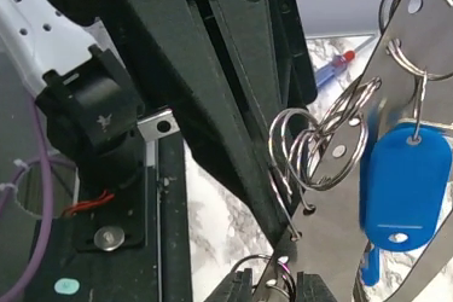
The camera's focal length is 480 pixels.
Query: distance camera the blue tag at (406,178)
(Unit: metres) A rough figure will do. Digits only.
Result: 0.15
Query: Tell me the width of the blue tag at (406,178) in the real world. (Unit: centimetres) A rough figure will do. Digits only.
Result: 3
